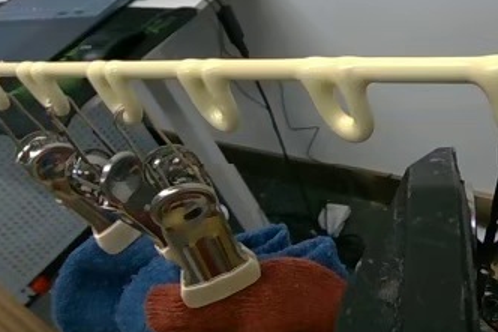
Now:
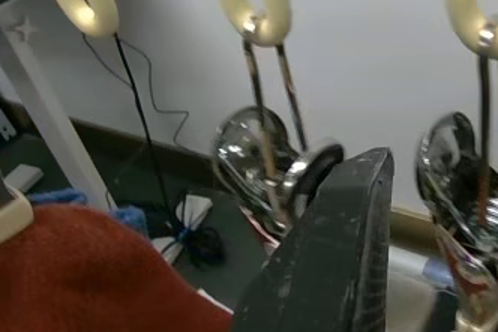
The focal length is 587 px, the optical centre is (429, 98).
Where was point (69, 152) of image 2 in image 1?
[221, 174]
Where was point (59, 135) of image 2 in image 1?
[209, 159]
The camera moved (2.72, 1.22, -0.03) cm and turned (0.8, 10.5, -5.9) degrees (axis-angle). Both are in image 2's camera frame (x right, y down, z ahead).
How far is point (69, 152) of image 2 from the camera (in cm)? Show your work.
Match in image 1: (221, 174)
Lens distortion: too large to triangulate
Depth by eye ≈ 96.9 cm
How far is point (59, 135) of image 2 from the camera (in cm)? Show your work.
Match in image 1: (209, 159)
Lens distortion: too large to triangulate
Depth by eye ≈ 95.1 cm
